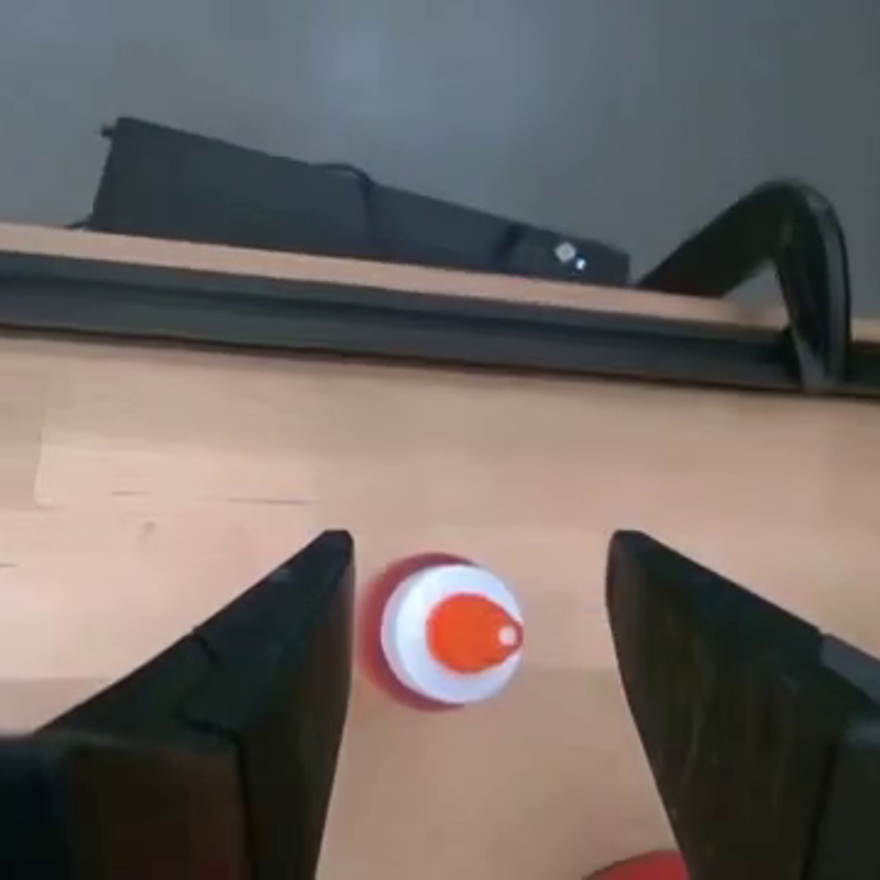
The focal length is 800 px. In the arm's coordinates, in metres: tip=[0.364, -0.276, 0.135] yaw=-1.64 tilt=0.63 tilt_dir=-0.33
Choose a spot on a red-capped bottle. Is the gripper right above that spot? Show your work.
Red-capped bottle: pixel (455, 634)
Going straight down, the gripper lands at: (429, 593)
Error right in the picture ≈ 0.005 m
Error up in the picture ≈ -0.008 m
Picture right, in the arm's axes = (cos(yaw), sin(yaw)) = (cos(-1.64), sin(-1.64)) = (-0.069, -0.998)
Picture up, in the arm's axes = (-sin(yaw), cos(yaw)) = (0.998, -0.069)
Move = error right × picture right + error up × picture up = 0.005 × (-0.069, -0.998) + (-0.008) × (0.998, -0.069) = (-0.008, -0.004) m
Target = tip + move = (0.364, -0.276) + (-0.008, -0.004) = (0.356, -0.280) m
Distance to move = √((-0.008)² + (-0.004)²) = 0.009 m
Lined up (within 0.02 m)? 0.009 < 0.02, so yes
